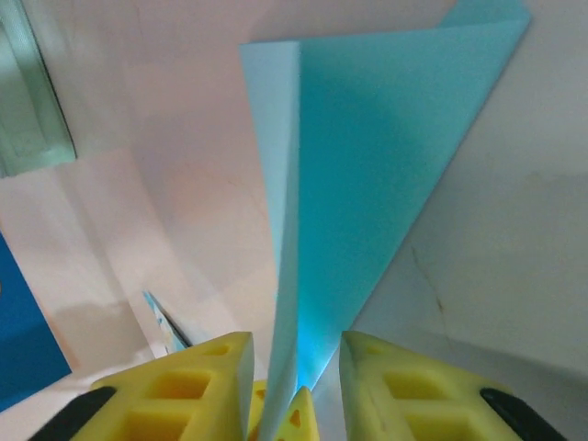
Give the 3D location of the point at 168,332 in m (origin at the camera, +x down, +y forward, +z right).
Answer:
(0.123, 0.396, -0.136)

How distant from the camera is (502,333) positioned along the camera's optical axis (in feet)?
0.29

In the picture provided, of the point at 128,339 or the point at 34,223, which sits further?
the point at 128,339

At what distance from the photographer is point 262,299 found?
0.631 ft

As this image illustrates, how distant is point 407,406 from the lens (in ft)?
0.19

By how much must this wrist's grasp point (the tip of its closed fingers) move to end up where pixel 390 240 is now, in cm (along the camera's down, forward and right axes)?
(-2.8, 0.9, 2.7)

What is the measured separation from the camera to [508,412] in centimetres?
5.7

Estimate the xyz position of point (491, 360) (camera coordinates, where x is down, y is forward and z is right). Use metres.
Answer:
(0.037, 0.094, 0.052)

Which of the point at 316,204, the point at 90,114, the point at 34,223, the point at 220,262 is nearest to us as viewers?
the point at 316,204

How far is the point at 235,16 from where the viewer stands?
12.0 cm

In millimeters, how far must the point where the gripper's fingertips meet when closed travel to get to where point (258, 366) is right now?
160

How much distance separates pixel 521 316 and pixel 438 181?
0.119 feet

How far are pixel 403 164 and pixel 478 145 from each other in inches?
0.70

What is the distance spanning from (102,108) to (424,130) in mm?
293

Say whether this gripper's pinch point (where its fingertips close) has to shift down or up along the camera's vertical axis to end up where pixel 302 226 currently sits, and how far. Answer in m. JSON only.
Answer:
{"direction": "up", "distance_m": 0.032}

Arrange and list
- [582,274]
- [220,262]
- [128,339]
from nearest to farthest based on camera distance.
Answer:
1. [582,274]
2. [220,262]
3. [128,339]

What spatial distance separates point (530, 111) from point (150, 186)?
25.7cm

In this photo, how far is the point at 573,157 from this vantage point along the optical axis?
2.50 inches

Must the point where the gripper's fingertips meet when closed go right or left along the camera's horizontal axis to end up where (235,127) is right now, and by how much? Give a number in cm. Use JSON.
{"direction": "left", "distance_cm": 2.4}

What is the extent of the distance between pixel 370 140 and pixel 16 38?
0.47 metres

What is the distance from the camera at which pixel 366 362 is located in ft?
0.24

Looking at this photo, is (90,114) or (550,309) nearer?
(550,309)

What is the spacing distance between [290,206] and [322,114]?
0.130ft

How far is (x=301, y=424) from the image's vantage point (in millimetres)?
137

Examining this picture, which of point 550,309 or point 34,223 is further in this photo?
point 34,223

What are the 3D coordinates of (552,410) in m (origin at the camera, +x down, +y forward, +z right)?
(0.045, 0.086, 0.062)

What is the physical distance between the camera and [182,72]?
163mm
